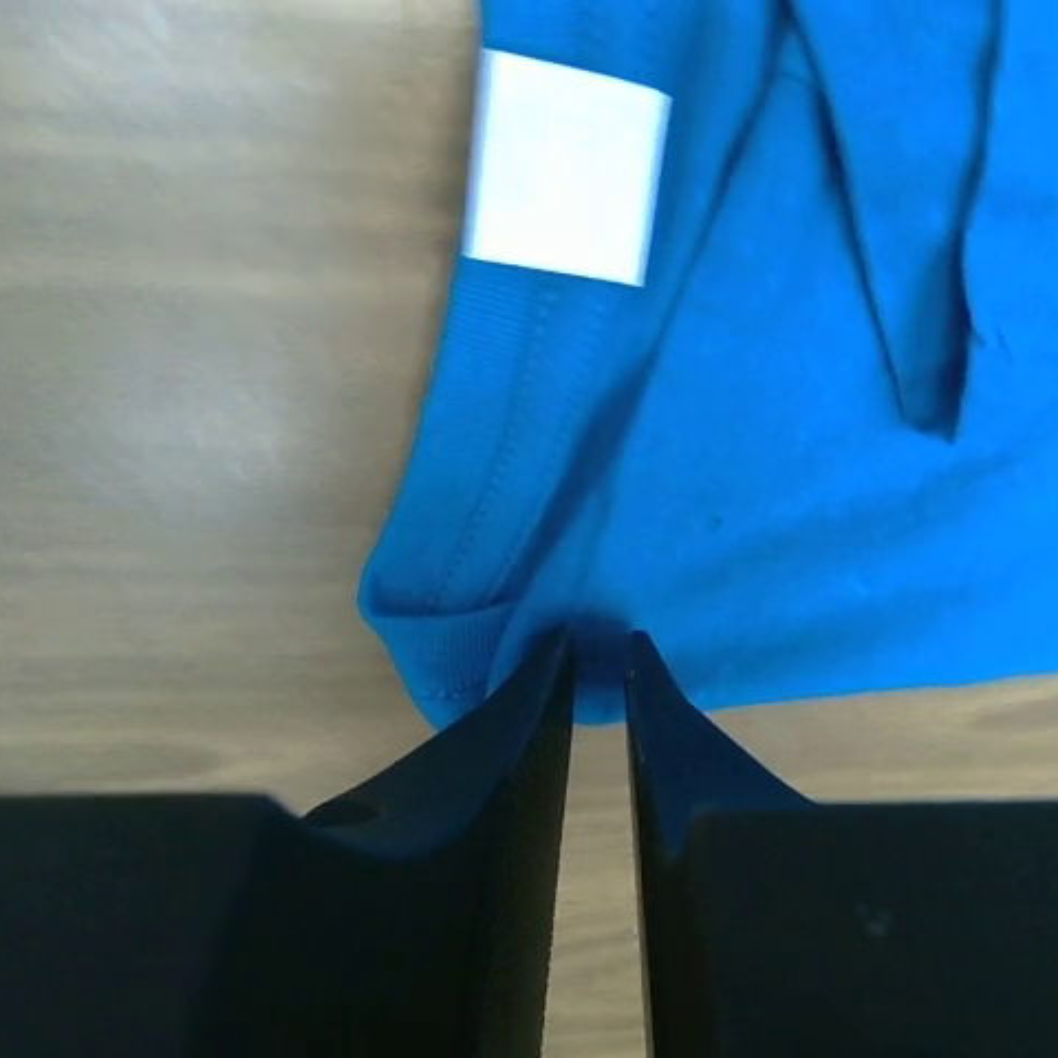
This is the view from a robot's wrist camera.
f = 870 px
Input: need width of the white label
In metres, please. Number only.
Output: 0.024
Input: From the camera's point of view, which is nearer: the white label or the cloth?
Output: white label
